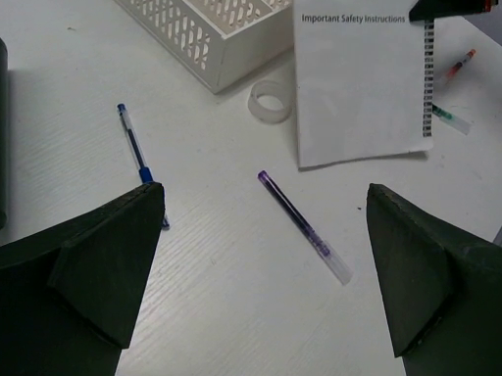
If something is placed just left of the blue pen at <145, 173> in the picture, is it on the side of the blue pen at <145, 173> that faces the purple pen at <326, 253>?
No
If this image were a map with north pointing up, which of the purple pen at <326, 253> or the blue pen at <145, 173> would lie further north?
The blue pen
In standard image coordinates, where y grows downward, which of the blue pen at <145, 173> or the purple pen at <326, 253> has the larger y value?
The purple pen
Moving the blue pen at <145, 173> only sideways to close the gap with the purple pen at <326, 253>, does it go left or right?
Right
